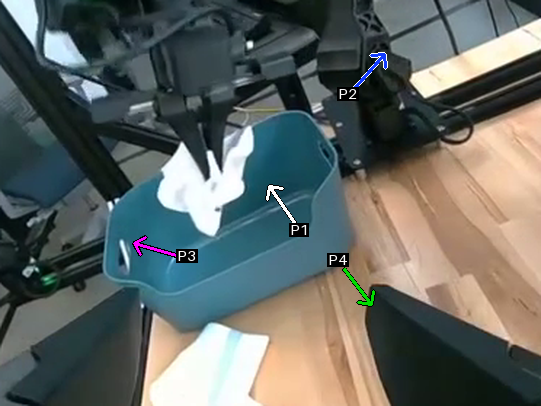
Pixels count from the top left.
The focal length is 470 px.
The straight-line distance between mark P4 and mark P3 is 512 mm.
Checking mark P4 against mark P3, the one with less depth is mark P4.
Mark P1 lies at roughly 626 mm from the camera.
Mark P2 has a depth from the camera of 564 mm.
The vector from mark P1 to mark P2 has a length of 208 mm.
